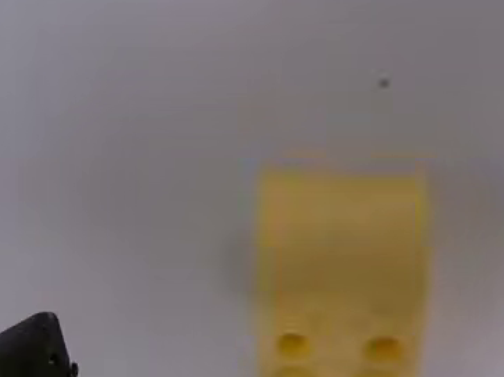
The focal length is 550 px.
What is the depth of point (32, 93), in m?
0.103
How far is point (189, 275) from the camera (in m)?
0.121
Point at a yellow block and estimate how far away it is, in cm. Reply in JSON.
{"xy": [343, 239], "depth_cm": 9.6}
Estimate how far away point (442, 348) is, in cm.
12.7
